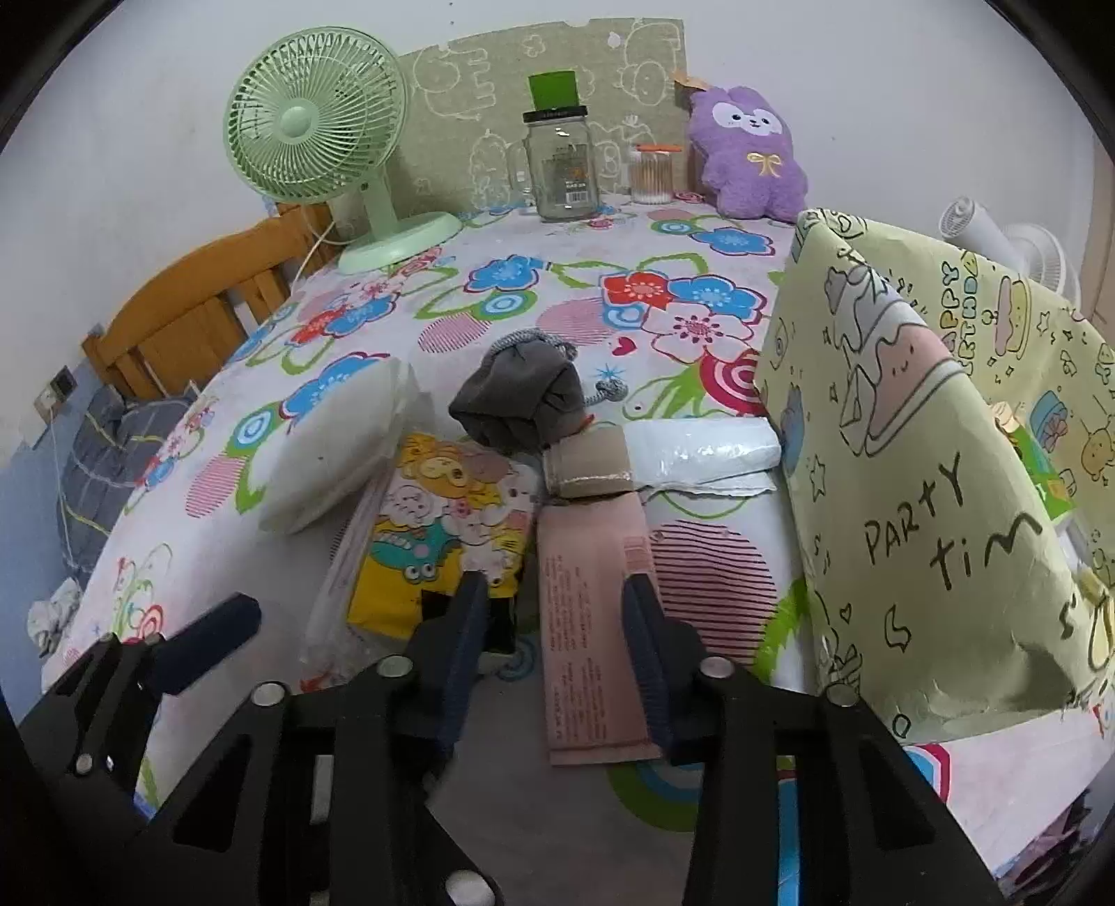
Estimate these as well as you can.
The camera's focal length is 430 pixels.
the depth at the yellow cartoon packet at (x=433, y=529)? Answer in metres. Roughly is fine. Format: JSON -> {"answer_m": 0.13}
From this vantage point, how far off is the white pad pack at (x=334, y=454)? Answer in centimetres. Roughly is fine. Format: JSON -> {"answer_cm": 16}
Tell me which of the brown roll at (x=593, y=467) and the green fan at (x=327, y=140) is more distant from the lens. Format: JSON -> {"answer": "green fan"}
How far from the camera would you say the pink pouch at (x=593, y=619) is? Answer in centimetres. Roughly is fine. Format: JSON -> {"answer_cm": 13}
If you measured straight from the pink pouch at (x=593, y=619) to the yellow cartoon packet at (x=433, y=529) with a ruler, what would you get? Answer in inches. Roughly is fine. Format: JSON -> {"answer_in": 2}
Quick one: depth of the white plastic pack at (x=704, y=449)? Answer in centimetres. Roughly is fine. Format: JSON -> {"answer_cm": 16}
